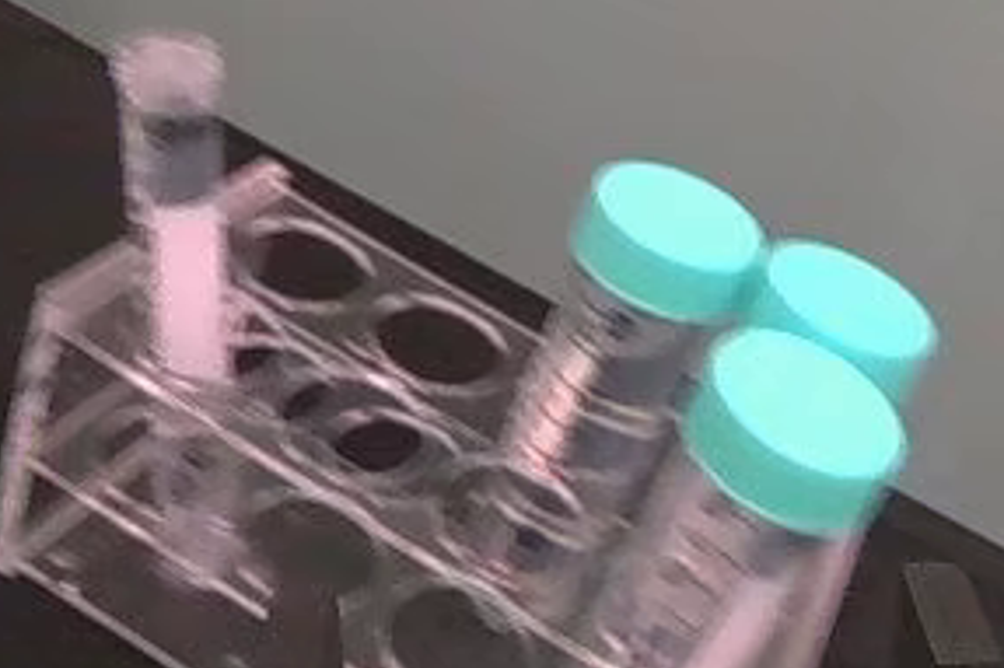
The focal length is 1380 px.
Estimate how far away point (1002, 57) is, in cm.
70.4
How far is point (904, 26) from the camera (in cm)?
72.0
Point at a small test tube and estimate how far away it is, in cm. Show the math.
Pixel: (162, 68)
Edges: (165, 35), (176, 374)
Size in pixels = sqrt((176 - 165)^2 + (374 - 35)^2) = 339 px
Real size ≈ 6.5 cm
Depth = focal length * real size / size in pixels = 1380 * 6.5 / 339 = 26.5 cm
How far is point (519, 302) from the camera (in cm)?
44.5
